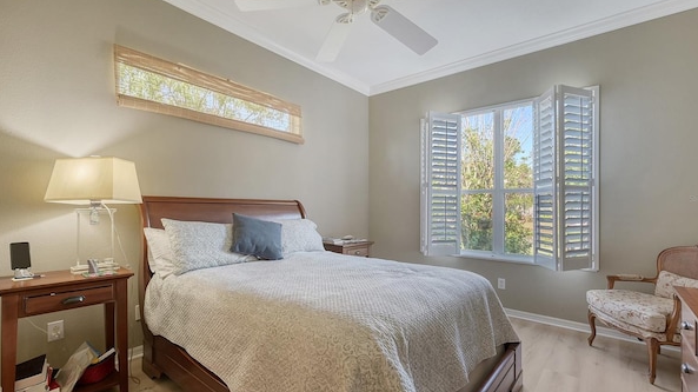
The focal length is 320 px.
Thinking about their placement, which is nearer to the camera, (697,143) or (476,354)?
(476,354)

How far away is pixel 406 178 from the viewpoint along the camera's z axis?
4380 mm

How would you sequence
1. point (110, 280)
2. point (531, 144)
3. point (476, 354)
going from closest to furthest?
point (476, 354)
point (110, 280)
point (531, 144)

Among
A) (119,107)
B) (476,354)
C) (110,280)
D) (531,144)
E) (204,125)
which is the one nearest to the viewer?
(476,354)

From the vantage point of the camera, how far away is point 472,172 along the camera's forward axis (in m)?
3.98

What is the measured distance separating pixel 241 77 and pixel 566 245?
3.48m

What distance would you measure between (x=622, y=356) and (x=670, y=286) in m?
0.66

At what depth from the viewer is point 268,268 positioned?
7.25 ft

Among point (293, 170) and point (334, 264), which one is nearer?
point (334, 264)

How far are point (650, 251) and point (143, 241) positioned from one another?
415cm

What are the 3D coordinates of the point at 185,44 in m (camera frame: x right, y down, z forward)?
(-1.41, -1.31, 2.79)

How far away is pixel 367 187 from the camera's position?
479 cm

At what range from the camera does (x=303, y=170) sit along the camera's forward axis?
12.6 ft

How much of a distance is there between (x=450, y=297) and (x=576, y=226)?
6.80 ft

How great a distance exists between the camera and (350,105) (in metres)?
4.49

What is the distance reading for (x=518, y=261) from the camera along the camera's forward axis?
3.49m

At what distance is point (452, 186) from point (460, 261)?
918mm

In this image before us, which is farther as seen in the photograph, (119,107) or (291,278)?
(119,107)

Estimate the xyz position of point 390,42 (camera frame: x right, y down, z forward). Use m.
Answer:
(0.44, -1.63, 3.44)

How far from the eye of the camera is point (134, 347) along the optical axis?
2503mm

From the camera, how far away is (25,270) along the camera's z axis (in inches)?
72.7

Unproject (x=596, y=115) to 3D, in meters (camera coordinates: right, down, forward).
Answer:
(2.34, -0.76, 3.04)

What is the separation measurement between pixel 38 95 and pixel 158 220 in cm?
106
